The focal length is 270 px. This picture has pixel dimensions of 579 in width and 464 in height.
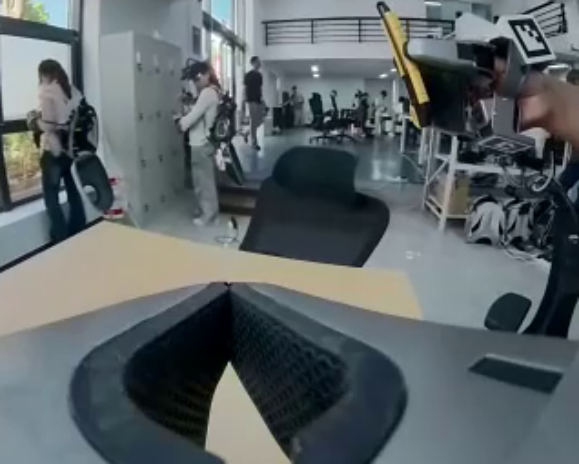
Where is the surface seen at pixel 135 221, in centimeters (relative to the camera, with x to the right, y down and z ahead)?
(-148.2, -5.1, 245.8)

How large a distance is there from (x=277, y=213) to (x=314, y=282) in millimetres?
377

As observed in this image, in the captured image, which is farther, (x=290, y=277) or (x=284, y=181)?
(x=284, y=181)

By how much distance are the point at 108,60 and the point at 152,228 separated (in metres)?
1.668

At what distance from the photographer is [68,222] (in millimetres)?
1823

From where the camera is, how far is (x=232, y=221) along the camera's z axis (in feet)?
8.674

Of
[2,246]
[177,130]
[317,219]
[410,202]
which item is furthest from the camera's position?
[410,202]

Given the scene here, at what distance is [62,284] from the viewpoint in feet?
1.838

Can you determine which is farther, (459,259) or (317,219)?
(459,259)

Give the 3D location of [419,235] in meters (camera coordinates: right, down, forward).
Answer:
(1.262, 0.070, 2.734)

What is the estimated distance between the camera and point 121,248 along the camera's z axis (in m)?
0.759

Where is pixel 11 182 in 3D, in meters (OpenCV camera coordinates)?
(-2.254, -0.264, 1.563)

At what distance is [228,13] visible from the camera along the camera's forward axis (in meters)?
3.730

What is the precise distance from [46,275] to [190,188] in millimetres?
2961

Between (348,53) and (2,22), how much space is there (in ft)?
15.514

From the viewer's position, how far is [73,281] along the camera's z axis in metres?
0.581

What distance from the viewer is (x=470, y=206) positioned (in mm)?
2637

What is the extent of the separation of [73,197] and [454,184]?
135.44 inches

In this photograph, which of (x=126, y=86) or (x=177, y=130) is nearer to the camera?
(x=126, y=86)

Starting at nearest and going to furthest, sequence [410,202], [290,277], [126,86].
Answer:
[290,277] → [126,86] → [410,202]

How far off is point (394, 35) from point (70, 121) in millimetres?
2027

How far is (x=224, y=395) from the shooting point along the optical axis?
44.0cm

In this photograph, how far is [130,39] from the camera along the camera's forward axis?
171.1 centimetres
